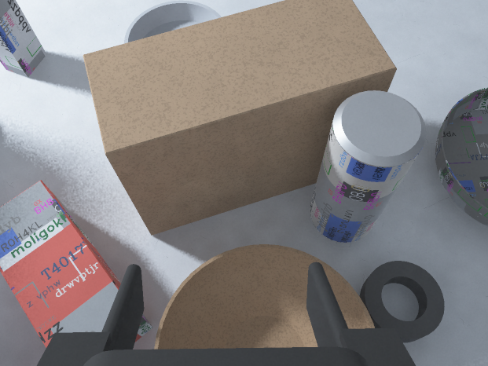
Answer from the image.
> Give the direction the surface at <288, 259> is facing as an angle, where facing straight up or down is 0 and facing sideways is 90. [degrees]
54
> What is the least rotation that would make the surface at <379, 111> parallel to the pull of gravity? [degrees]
90
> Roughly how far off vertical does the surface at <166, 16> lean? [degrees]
14
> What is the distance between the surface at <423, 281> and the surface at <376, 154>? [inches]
5.3
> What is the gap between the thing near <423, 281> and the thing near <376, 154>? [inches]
1.1
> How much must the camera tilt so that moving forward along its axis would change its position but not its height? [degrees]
63
